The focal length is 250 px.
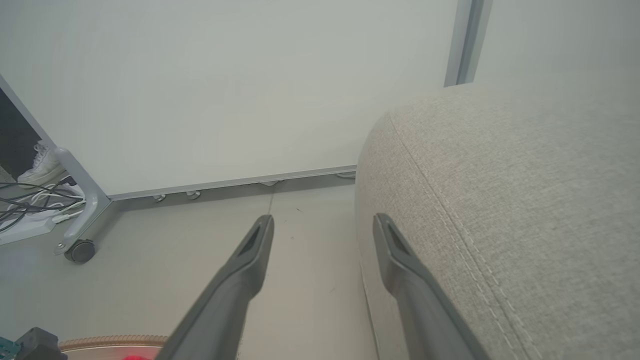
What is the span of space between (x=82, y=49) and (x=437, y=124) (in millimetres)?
690

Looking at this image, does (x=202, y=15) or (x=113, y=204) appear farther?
(x=113, y=204)

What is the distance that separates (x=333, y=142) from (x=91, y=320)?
687 millimetres

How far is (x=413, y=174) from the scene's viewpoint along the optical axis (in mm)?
211

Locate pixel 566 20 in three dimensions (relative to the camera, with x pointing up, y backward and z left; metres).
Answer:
(0.390, -0.492, -0.533)

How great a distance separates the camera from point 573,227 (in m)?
0.119

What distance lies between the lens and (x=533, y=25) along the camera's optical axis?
0.498m

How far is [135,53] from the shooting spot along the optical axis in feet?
1.601

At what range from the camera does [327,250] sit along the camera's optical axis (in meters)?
0.583

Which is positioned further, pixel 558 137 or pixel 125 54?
pixel 125 54

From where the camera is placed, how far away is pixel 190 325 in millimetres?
60

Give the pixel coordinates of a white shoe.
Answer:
(40,165)

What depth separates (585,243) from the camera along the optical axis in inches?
4.40

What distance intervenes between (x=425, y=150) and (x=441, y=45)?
449mm

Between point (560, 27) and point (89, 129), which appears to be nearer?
point (560, 27)

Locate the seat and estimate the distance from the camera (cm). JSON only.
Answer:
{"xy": [500, 200], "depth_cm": 14.8}

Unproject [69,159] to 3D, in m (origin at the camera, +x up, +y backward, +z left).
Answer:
(0.109, -0.627, 0.670)

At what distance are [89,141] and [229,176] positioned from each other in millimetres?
351

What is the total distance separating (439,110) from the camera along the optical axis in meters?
0.255
